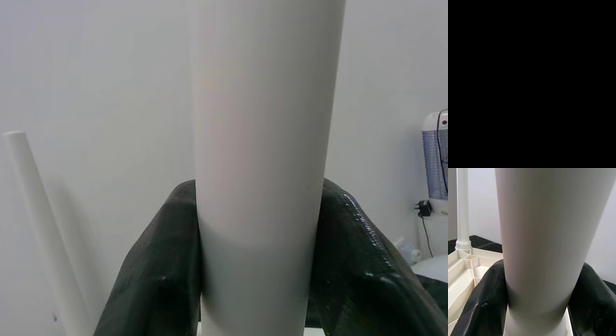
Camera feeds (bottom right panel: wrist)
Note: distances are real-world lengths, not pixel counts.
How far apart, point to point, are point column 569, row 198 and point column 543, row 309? roughly 49 mm
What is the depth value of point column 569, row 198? Somewhere near 50 mm.
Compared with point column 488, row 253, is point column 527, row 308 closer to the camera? Yes
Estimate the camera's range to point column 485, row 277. I'd estimate 65 mm.
